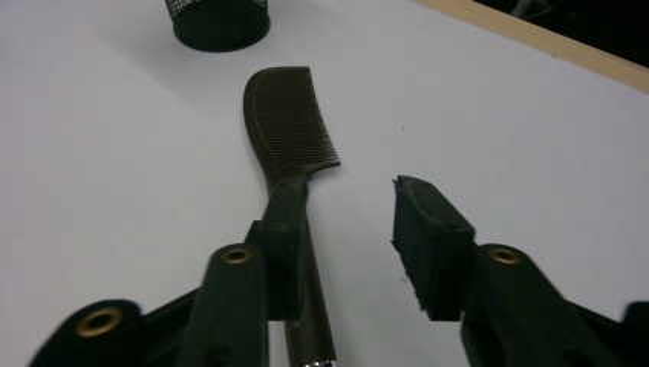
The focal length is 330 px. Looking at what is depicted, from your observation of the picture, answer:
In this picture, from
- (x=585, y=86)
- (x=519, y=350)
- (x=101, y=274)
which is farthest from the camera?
(x=585, y=86)

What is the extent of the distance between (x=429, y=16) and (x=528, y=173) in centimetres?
18.6

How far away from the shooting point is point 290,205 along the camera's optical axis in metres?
0.089

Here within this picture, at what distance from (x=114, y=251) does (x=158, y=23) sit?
21.7cm

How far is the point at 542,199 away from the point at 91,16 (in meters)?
0.387

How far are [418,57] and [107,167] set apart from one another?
0.793 ft

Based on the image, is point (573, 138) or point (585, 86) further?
point (585, 86)

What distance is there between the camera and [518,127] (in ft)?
0.760

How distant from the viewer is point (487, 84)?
25.7 cm

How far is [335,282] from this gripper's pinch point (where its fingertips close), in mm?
68

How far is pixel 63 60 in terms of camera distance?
0.257 m

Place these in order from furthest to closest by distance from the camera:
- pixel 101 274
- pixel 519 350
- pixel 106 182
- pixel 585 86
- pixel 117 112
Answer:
pixel 585 86
pixel 117 112
pixel 106 182
pixel 101 274
pixel 519 350

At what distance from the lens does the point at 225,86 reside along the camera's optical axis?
0.246 metres

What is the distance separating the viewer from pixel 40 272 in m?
0.161

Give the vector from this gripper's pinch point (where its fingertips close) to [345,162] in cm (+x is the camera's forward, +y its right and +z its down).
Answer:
(9.6, 0.4, -1.9)

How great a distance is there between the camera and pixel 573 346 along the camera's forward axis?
4.8 cm

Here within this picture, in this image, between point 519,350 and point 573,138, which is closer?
point 519,350

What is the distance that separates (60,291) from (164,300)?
0.163 ft

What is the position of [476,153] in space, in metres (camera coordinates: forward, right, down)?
(0.217, 0.100, -0.019)

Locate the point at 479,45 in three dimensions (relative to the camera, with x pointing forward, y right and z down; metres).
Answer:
(0.288, 0.136, -0.120)

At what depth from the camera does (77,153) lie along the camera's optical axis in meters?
0.205

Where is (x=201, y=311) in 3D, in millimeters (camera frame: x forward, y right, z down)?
(56, -21, 22)

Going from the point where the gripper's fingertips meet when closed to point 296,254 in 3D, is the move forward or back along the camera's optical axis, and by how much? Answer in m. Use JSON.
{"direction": "back", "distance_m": 0.036}

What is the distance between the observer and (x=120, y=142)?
0.692 feet

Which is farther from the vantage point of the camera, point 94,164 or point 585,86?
point 585,86

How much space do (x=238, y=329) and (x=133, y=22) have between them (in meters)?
0.329

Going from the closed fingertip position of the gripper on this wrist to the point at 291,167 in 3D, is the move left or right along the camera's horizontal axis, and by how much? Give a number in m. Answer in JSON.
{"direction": "left", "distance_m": 0.027}
